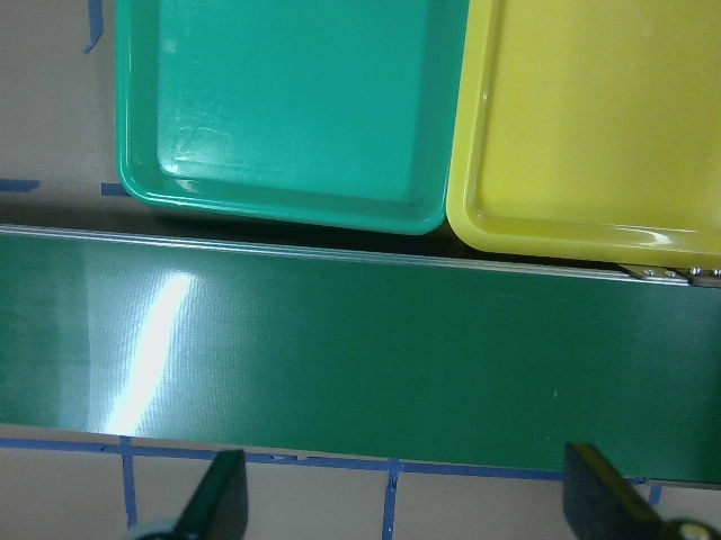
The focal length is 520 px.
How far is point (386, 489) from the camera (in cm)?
48.0
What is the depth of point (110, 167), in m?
0.41
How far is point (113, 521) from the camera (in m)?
0.50
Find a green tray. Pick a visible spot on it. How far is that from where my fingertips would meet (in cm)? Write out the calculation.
Where the fingertips would meet: pixel (401, 458), depth ≈ 16.0 cm
Green tray: pixel (306, 111), depth ≈ 39.6 cm
Forward = object depth − fingertip depth = 39.6 − 16.0 = 23.6 cm
Right of the fingertips ≈ -5.4 cm
Down from the fingertips ≈ -17.7 cm
Total distance = √(forward² + right² + down²) = √(23.6² + (-5.4)² + (-17.7)²) = 30.0 cm
